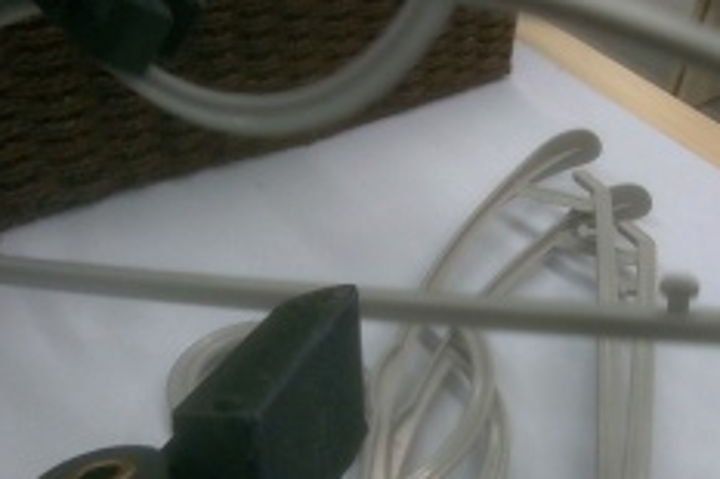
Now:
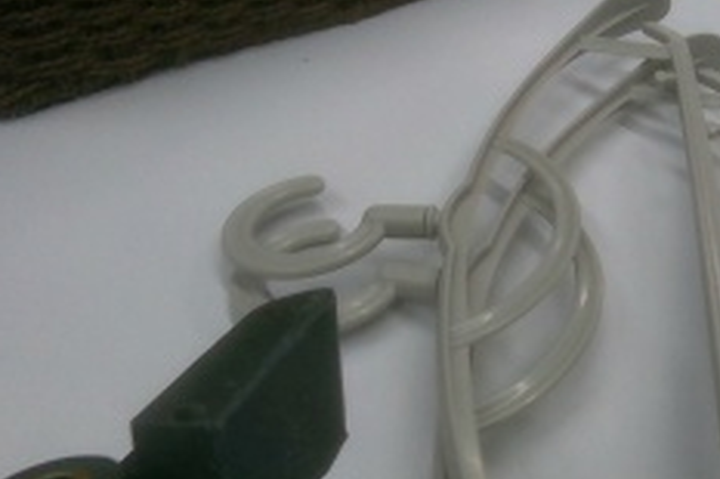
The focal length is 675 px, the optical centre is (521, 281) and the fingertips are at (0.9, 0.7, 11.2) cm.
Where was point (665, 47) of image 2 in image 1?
[591, 198]
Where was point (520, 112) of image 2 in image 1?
[458, 253]
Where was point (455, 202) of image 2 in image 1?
[385, 360]
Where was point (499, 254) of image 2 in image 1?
[421, 413]
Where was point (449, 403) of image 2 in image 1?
out of view
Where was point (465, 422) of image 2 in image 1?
out of view
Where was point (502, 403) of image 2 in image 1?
out of view
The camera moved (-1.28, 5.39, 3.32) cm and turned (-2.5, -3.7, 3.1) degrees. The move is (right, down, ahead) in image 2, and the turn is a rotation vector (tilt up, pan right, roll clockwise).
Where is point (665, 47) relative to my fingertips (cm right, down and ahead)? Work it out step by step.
Same point in image 1: (591, 198)
Lens distortion: small
With the camera's turn undone = (591, 198) rotated by (2.5, 3.7, -3.1) degrees = (631, 162)
Disparity in y = 162 - 47 = 115 px
Pixels from centre = 162 - 281 = -119 px
Depth = (focal length × move down - pixels from centre × move ahead) / disparity = (675 × 5.39 - (-119) × 3.32) / 115 = (3638.25 - (-395.08)) / 115 = 4033.33 / 115 = 35.1 cm
Right of the camera = (x - centre x) × depth / focal length = (665 - 521) × 35.1 / 675 = 7.5 cm
Down from the camera = (y - centre y) × depth / focal length = (47 - 281) × 35.1 / 675 = -12.2 cm
Offset = (right, down, depth) - fingertips = (7.5, -12.2, 35.1) - (0.9, 0.7, 11.2) = (6.6, -12.9, 23.9) cm
If I closed now, would that point be between the fingertips? no
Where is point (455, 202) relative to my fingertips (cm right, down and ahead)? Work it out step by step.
Same point in image 1: (385, 360)
Lens distortion: small
With the camera's turn undone = (385, 360) rotated by (2.5, 3.7, -3.1) degrees = (434, 336)
Disparity in y = 336 - 202 = 134 px
Pixels from centre = 336 - 281 = 55 px
Depth = (focal length × move down - pixels from centre × move ahead) / disparity = (675 × 5.39 - 55 × 3.32) / 134 = (3638.25 - 182.6) / 134 = 3455.65 / 134 = 25.8 cm
Right of the camera = (x - centre x) × depth / focal length = (455 - 521) × 25.8 / 675 = -2.5 cm
Down from the camera = (y - centre y) × depth / focal length = (202 - 281) × 25.8 / 675 = -3.0 cm
Offset = (right, down, depth) - fingertips = (-2.5, -3.0, 25.8) - (0.9, 0.7, 11.2) = (-3.4, -3.7, 14.6) cm
If I closed now, would that point be between the fingertips? no
